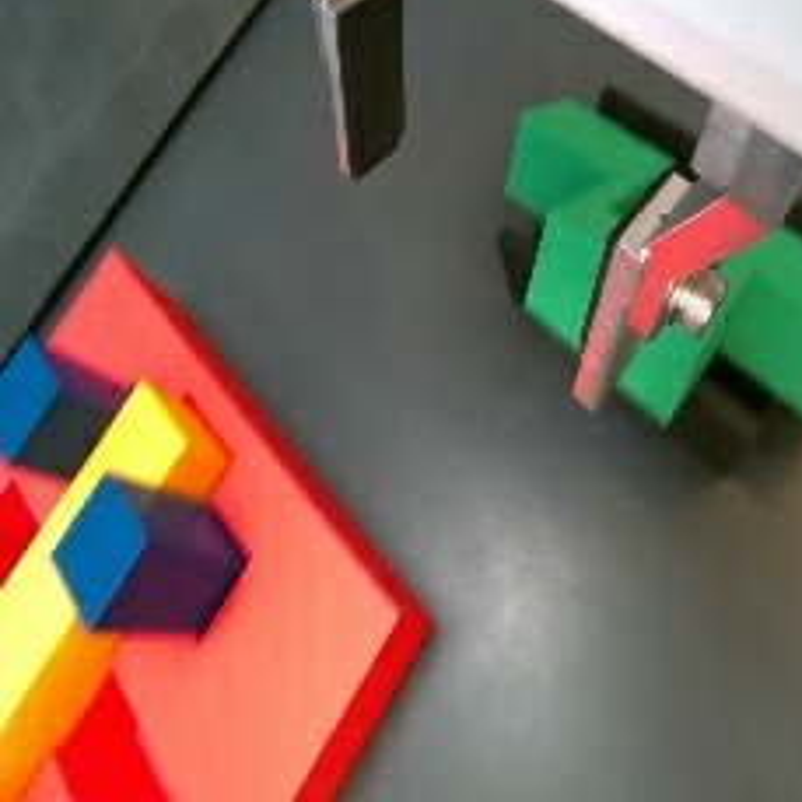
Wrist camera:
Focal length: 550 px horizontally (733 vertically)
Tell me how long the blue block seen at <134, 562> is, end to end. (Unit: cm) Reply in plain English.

The real-world length of the blue block seen at <134, 562> comes to approximately 6.3 cm.

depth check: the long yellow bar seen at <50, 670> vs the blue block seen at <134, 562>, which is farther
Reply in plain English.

Comparing how far the long yellow bar seen at <50, 670> and the blue block seen at <134, 562> are from the camera, the farther is the long yellow bar.

